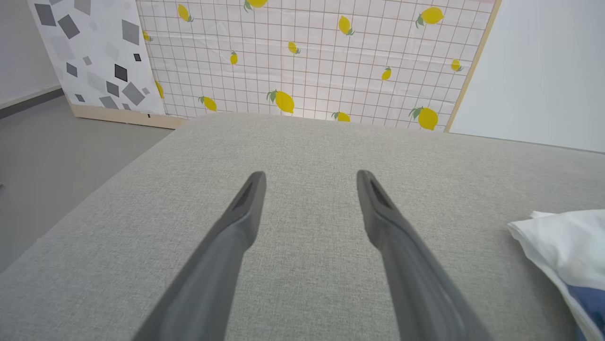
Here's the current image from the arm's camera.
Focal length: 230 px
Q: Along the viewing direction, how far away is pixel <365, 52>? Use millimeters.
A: Approximately 819 millimeters
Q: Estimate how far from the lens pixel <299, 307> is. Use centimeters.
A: Approximately 17.6 centimeters
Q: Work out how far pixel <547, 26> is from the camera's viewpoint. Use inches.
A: Approximately 32.3 inches
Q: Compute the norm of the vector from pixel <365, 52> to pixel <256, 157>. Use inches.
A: Approximately 27.0 inches
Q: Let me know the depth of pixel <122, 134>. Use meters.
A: Approximately 1.072 meters
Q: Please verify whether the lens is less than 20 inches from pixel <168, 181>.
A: Yes
